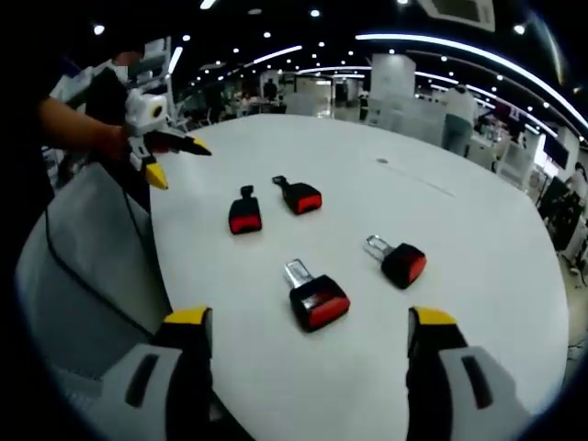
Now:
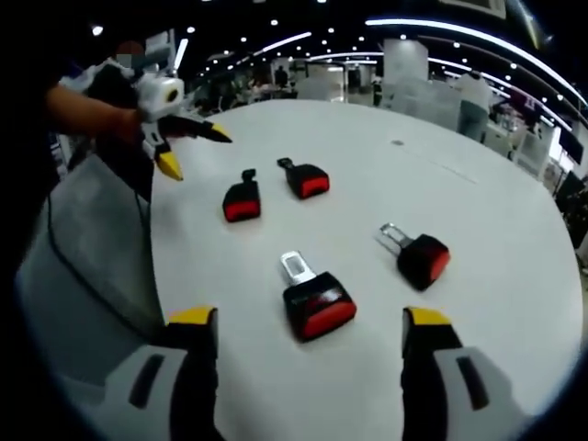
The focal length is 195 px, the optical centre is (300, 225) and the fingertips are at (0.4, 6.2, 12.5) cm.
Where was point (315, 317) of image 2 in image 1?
[317, 311]
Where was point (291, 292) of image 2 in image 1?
[296, 292]
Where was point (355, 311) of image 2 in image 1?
[348, 305]
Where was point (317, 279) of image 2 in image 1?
[316, 280]
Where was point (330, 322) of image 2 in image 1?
[329, 314]
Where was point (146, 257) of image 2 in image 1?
[148, 264]
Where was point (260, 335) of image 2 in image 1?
[270, 329]
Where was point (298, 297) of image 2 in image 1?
[301, 296]
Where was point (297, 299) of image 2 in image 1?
[301, 298]
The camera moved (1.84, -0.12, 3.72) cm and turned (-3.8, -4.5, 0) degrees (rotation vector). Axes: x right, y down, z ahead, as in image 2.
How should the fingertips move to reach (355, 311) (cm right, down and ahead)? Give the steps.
In image 1: (348, 305)
Lens distortion: small
With the camera's turn undone = (348, 305) rotated by (3.8, 4.5, 0) degrees = (363, 292)
Shift in y = 292 - 311 = -19 px
Pixels from centre = 292 - 225 = 67 px
Depth = (focal length * move down - pixels from centre * move ahead) / shift = (195 * (-0.12) - 67 * 3.72) / (-19) = (-23.4 - 249.24) / (-19) = -272.64 / (-19) = 14.3 cm
Right of the camera ~ 4.4 cm
Down from the camera ~ 7.0 cm
From the fingertips = (right, down, depth) - fingertips = (4.4, 7.0, 14.3) - (0.4, 6.2, 12.5) = (4.0, 0.8, 1.8) cm
Between the fingers? no
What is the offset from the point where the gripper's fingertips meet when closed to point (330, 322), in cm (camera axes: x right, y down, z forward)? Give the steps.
In image 1: (329, 314)
Lens distortion: small
With the camera's turn undone = (329, 314) rotated by (3.8, 4.5, 0) degrees = (344, 300)
Shift in y = 300 - 322 = -22 px
Pixels from centre = 300 - 225 = 75 px
Depth = (focal length * move down - pixels from centre * move ahead) / shift = (195 * (-0.12) - 75 * 3.72) / (-22) = (-23.4 - 279) / (-22) = -302.4 / (-22) = 13.7 cm
Right of the camera ~ 2.3 cm
Down from the camera ~ 7.5 cm
From the fingertips = (right, down, depth) - fingertips = (2.3, 7.5, 13.7) - (0.4, 6.2, 12.5) = (1.9, 1.3, 1.2) cm
Between the fingers? maybe
